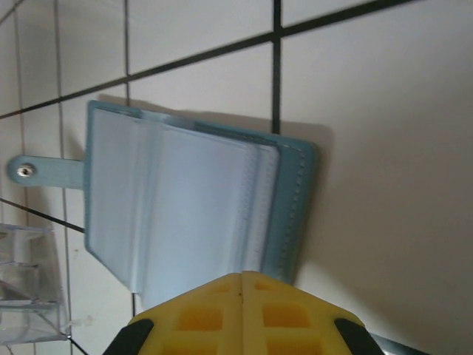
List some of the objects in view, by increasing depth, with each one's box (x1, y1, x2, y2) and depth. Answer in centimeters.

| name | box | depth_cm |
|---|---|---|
| light blue card holder | [8, 101, 318, 308] | 13.4 |
| clear plastic organizer | [0, 224, 69, 345] | 22.4 |

